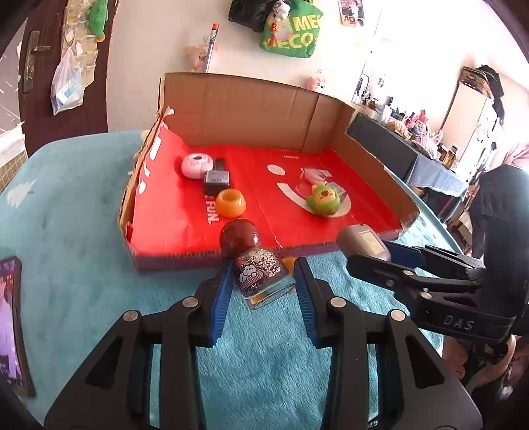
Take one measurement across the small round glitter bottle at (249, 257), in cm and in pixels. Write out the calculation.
Physical span ≈ 5.2 cm
Edges: (228, 222), (275, 299)
Span in pixels = √((275 − 228)² + (299 − 222)²) = 90 px
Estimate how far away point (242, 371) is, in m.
0.12
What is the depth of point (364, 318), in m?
0.07
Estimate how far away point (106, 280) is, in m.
0.14
